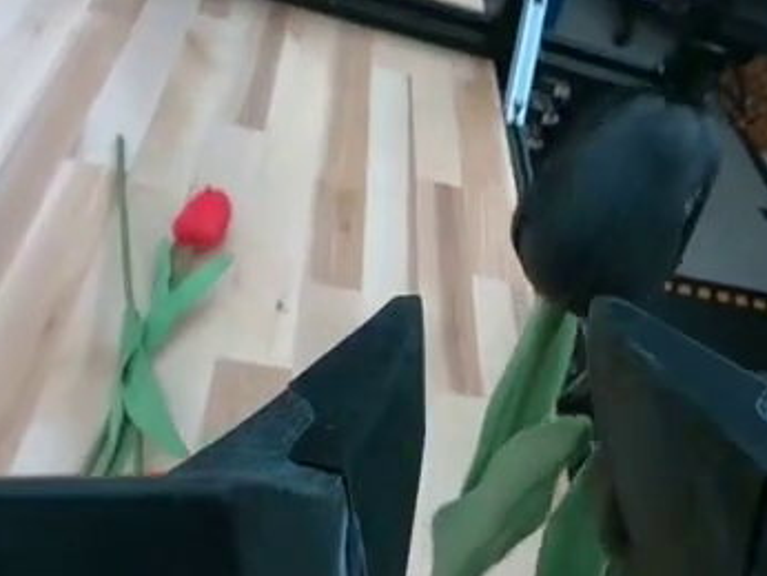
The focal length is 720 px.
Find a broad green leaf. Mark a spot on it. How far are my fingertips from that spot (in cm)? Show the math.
Where the fingertips would meet: at (508, 334), depth ~ 11.0 cm
Broad green leaf: at (147, 404), depth ~ 38.8 cm
Ahead = object depth - fingertip depth = 38.8 - 11.0 = 27.8 cm
Right of the fingertips ~ -17.0 cm
Down from the fingertips ~ 8.7 cm
Distance = sqrt(ahead**2 + right**2 + down**2) = sqrt(27.8**2 + (-17.0)**2 + 8.7**2) = 33.7 cm
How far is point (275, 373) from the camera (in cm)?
44.8
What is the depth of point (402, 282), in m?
0.539
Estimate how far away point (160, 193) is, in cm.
51.8
